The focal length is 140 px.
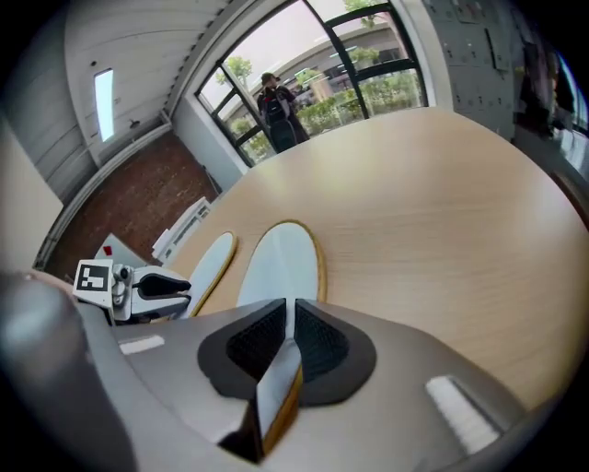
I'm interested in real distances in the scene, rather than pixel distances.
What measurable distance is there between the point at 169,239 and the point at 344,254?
1494mm

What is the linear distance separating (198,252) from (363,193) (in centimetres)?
39.5

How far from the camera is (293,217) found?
8.09 inches

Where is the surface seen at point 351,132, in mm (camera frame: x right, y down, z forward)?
(184, -314, 369)

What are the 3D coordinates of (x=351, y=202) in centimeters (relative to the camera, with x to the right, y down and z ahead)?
(7.2, -3.5, 16.3)

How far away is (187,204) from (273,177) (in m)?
3.35

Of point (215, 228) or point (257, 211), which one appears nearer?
point (257, 211)

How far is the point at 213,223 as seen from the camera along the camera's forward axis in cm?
41.5

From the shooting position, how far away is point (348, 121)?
1.69m

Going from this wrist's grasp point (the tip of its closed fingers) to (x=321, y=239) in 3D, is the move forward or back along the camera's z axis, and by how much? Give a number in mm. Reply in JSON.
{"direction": "forward", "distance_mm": 42}

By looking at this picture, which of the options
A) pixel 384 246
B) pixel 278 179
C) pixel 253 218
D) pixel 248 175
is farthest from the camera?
pixel 248 175

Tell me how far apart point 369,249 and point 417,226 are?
49 millimetres

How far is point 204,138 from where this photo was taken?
7.578 ft

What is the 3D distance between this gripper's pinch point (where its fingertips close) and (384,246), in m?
0.09

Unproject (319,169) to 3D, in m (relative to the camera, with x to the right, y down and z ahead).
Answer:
(0.056, -0.131, 0.277)

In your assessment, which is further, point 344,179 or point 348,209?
point 344,179

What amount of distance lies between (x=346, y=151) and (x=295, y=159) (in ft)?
0.62

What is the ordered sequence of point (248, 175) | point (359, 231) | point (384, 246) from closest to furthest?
1. point (384, 246)
2. point (359, 231)
3. point (248, 175)

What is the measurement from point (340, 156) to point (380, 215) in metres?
0.21

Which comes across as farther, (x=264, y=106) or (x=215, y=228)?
(x=264, y=106)

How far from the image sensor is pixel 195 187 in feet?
9.35

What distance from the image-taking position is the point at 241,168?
2784mm

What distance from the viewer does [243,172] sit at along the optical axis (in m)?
2.84

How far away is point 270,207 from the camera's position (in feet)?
0.88

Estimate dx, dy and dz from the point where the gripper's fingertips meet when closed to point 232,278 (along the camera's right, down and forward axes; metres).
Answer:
(-0.080, 0.015, 0.075)

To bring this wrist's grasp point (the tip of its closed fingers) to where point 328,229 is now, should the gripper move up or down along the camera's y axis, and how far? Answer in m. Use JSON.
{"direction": "up", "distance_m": 0.055}

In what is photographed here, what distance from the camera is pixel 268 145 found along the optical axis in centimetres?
241.8
